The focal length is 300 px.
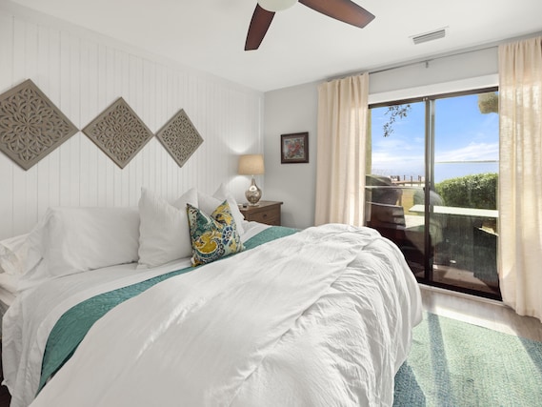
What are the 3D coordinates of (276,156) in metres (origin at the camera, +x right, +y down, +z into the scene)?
(0.08, -0.66, 4.22)

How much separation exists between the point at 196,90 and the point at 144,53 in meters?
0.66

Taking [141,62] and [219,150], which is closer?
[141,62]

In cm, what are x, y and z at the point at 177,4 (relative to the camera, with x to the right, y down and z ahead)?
(-65, -138, 207)

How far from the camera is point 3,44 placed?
1923 mm

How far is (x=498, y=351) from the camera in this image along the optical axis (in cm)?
216

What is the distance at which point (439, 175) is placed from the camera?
3259mm

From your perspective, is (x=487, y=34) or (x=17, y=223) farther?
(x=487, y=34)

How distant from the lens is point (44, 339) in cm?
122

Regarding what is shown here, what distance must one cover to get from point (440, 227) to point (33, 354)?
3524 mm

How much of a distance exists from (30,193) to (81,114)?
703 mm

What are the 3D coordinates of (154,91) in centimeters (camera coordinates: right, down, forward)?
(-111, -108, 286)

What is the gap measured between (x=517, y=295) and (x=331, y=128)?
2460mm

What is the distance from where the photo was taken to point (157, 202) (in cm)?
195

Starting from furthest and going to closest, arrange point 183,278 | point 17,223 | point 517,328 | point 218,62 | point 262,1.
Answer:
point 218,62 → point 517,328 → point 17,223 → point 262,1 → point 183,278

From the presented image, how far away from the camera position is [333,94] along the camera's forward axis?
364 cm

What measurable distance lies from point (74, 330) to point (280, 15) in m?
2.35

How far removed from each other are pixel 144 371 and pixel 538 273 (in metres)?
3.19

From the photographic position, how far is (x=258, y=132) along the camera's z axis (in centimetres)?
425

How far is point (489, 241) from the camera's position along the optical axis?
121 inches

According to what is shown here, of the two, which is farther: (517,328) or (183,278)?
(517,328)

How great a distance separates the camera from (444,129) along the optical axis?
321 centimetres

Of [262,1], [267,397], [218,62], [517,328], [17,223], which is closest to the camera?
[267,397]
